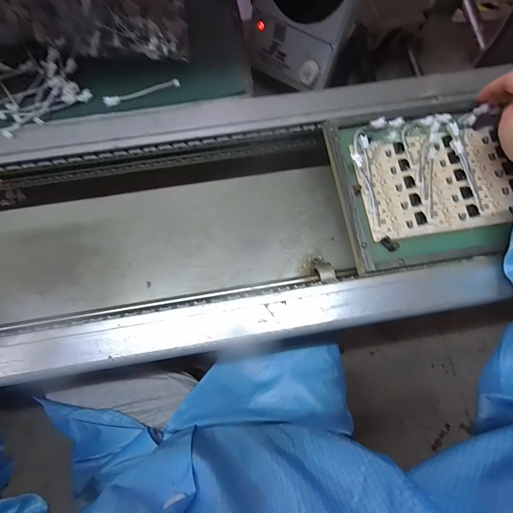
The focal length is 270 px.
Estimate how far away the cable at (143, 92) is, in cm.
35.7
